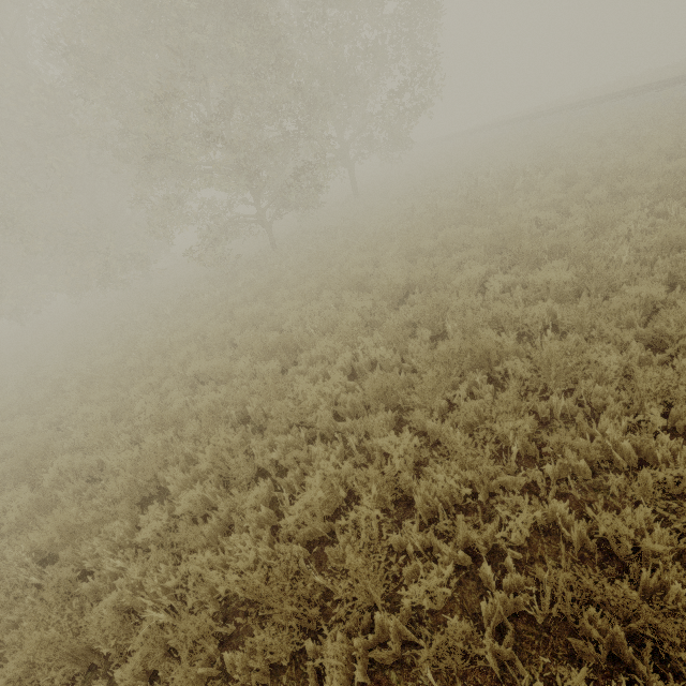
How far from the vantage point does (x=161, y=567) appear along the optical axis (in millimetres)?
3881

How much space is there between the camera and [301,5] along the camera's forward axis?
13.3 meters

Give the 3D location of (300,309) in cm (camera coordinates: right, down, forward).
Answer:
(-120, -95, 969)

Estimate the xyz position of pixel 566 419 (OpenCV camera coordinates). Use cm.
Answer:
(273, 94, 420)

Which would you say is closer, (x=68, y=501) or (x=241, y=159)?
(x=68, y=501)

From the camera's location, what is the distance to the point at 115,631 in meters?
3.52

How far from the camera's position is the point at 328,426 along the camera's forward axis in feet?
17.2

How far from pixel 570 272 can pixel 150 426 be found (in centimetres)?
848

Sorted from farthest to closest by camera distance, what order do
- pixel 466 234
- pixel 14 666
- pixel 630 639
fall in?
pixel 466 234 > pixel 14 666 > pixel 630 639

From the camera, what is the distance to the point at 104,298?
22062 mm

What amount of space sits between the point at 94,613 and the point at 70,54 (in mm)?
15199

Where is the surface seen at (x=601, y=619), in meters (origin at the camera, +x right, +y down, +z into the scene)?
(1.82, 1.94, 2.41)

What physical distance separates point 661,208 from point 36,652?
40.2ft

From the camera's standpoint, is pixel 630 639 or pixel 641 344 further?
pixel 641 344

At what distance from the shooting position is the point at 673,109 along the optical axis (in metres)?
14.4

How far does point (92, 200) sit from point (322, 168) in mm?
14061

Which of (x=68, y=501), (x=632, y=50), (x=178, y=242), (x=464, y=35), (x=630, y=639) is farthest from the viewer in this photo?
(x=632, y=50)

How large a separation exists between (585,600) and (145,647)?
384cm

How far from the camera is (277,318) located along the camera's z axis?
364 inches

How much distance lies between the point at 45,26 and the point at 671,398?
88.3 ft

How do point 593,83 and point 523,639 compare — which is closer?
point 523,639
